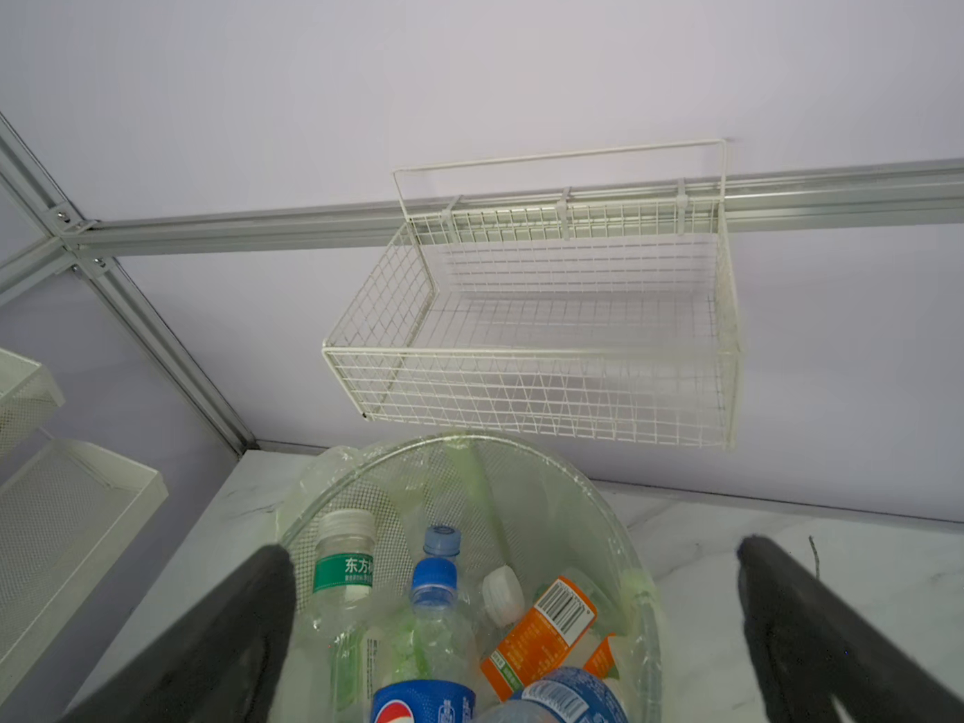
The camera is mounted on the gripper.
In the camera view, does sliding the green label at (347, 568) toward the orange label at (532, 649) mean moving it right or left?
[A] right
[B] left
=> [A] right
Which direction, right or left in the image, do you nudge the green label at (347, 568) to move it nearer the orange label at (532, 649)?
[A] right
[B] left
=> [A] right
